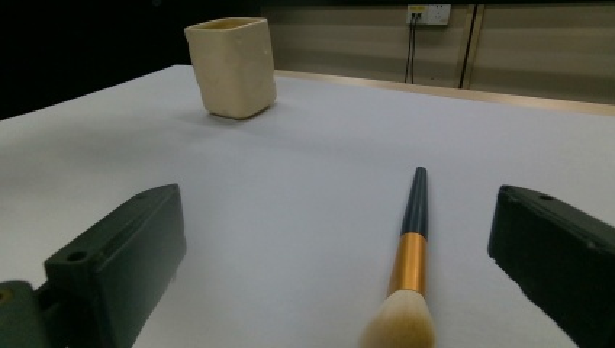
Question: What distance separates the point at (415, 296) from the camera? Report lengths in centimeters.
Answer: around 15.0 centimeters

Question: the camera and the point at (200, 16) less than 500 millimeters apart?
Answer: nope

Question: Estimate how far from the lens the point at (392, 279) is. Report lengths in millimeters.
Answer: around 174 millimeters

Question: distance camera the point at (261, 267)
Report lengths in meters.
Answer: around 0.201 meters

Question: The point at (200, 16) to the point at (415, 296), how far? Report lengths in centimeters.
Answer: around 110.8 centimeters

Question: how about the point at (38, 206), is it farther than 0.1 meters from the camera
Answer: yep

